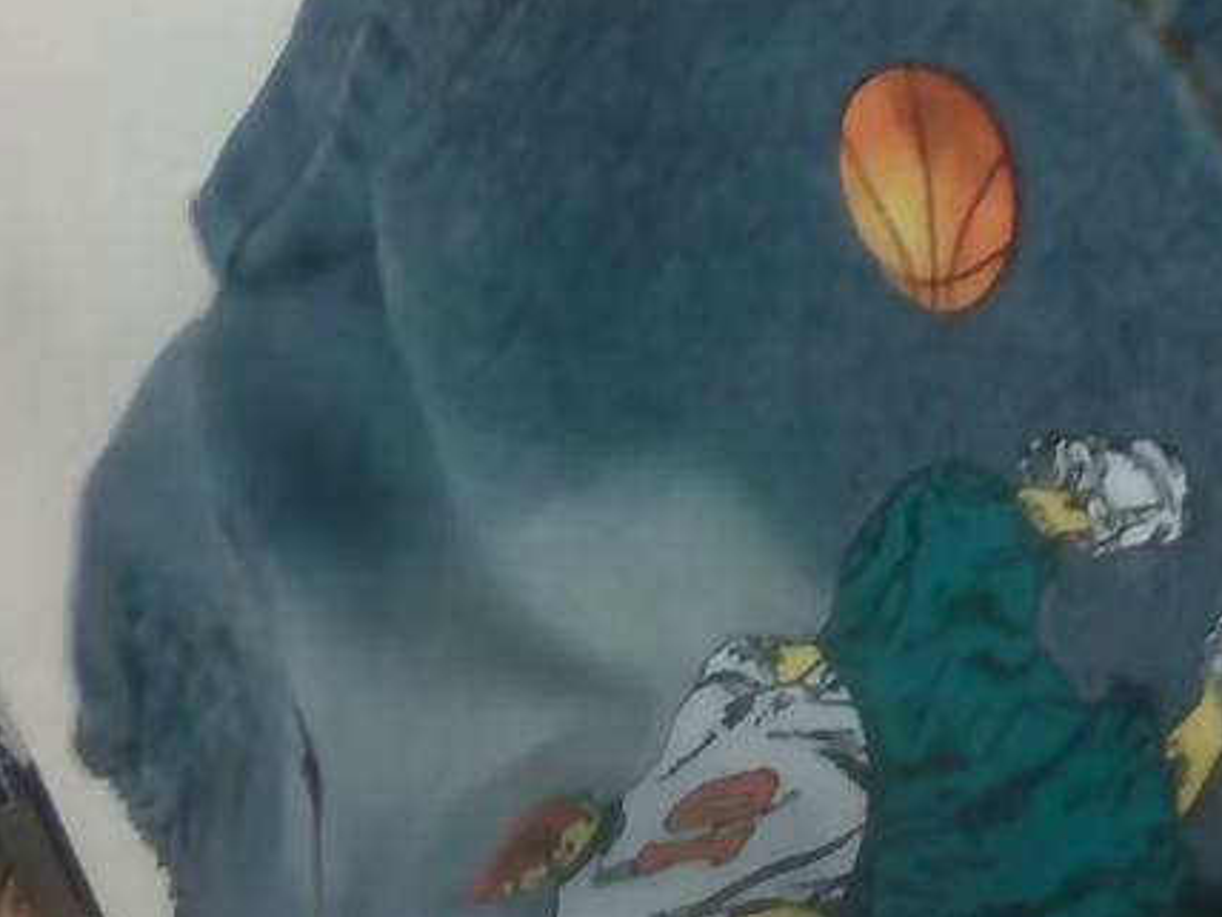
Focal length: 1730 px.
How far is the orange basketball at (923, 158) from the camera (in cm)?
18.1
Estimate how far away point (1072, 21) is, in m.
0.163
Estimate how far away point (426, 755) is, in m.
0.276
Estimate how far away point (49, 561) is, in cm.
64.2
